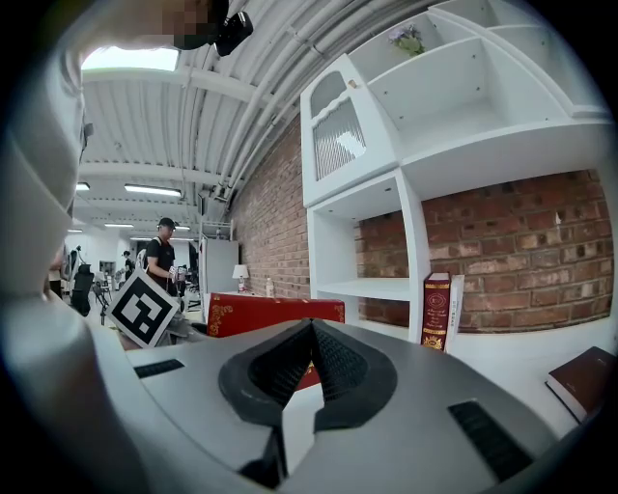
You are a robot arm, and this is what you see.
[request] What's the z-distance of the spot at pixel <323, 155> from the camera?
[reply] 40.7 cm
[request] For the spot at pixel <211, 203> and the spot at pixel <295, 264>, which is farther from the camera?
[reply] the spot at pixel <211, 203>
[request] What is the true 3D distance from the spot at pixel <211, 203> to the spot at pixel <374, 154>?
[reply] 379.6 cm
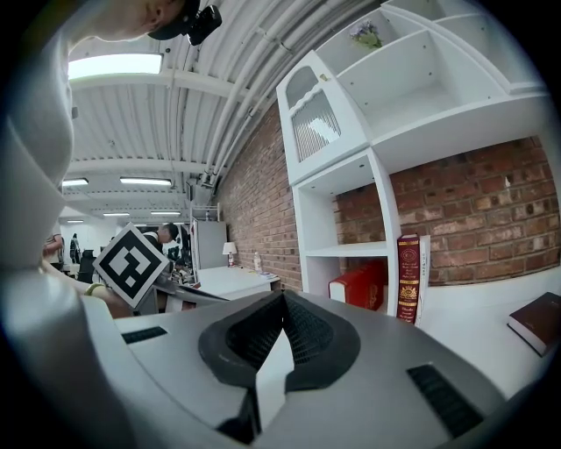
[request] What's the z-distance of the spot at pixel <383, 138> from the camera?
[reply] 23.6 cm
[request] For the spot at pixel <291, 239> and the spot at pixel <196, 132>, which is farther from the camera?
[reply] the spot at pixel <196, 132>
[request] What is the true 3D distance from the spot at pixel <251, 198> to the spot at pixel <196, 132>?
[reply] 167.4 cm
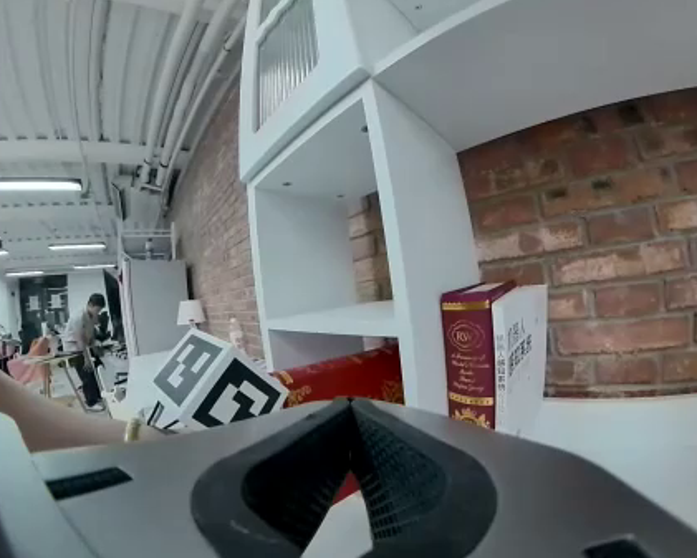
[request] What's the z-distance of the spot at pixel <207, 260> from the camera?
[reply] 167.8 cm
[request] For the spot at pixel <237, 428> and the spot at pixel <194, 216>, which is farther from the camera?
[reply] the spot at pixel <194, 216>
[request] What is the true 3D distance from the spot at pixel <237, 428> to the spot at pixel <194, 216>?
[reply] 235.5 cm
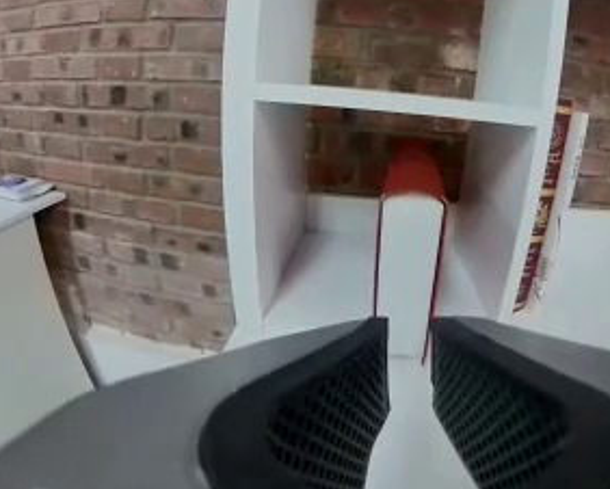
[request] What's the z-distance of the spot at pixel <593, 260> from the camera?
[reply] 43.8 cm
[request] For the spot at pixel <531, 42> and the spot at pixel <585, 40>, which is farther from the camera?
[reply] the spot at pixel <585, 40>
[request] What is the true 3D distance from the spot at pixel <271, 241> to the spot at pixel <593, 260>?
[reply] 53.9 cm
